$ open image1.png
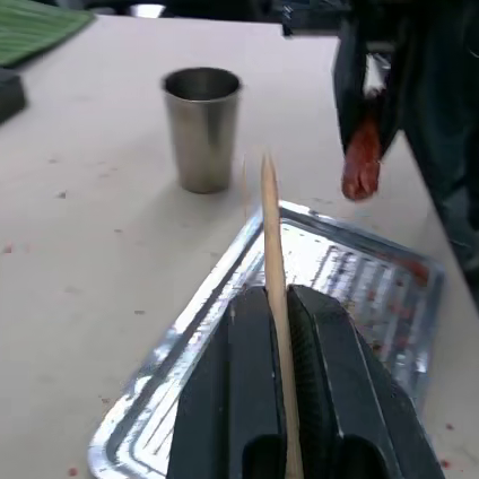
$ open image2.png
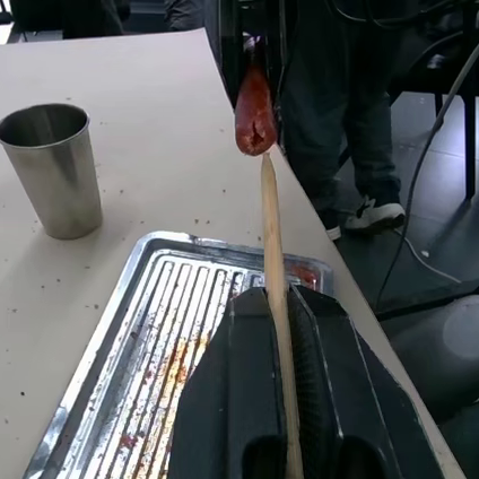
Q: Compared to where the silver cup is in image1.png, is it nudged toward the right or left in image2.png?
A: Left.
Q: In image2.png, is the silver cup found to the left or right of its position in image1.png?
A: Left.
